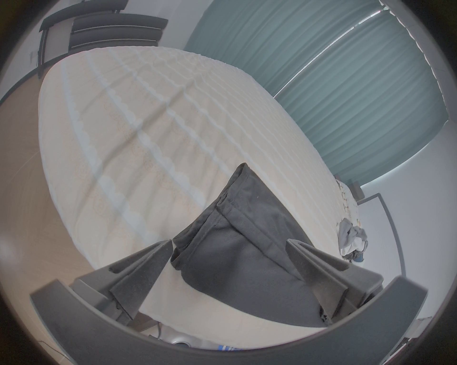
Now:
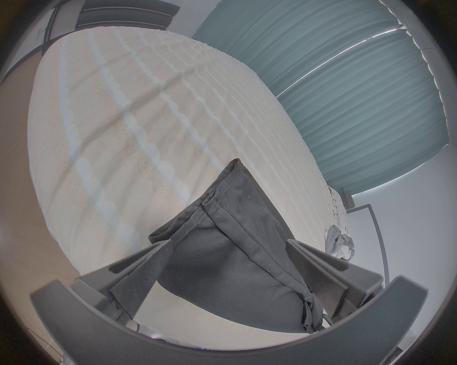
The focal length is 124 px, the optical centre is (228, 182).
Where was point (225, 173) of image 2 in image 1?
[234, 177]
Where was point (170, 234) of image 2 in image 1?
[191, 236]
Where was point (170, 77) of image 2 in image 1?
[173, 93]
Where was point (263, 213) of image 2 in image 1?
[272, 212]
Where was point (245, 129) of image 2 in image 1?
[248, 134]
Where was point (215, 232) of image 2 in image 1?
[230, 231]
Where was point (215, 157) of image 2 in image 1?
[224, 163]
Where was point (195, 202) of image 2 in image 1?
[210, 206]
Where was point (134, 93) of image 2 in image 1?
[143, 112]
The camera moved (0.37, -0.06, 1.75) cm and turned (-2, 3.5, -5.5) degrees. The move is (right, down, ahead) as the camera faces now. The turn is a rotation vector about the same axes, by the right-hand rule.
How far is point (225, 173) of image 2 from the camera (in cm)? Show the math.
Same point in image 1: (234, 177)
Lens distortion: small
Corrected for the turn = (234, 177) rotated by (2, -3.5, 5.5) degrees = (227, 173)
Parallax in x = 227 - 225 = 2 px, too small to triangulate
Estimated depth ≈ 18.4 cm
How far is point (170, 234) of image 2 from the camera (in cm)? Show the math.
Same point in image 1: (191, 236)
Lens distortion: too large to triangulate
Estimated depth ≈ 10.3 cm
